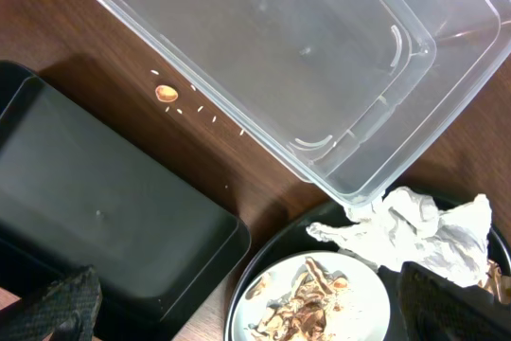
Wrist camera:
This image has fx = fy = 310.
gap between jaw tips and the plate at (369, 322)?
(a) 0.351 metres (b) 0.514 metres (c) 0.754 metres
a
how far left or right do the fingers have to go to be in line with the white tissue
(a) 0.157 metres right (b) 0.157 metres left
a
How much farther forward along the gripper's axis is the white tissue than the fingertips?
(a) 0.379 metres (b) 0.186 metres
b
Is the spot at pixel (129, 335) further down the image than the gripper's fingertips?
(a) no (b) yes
b
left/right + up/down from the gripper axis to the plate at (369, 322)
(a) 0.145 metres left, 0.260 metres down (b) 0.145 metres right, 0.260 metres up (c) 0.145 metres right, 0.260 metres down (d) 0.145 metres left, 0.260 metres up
c
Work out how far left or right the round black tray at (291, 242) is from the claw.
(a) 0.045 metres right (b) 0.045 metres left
a
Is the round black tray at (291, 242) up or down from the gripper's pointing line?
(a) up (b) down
b
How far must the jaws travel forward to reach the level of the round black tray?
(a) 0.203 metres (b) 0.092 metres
a
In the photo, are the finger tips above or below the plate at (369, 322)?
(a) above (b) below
a
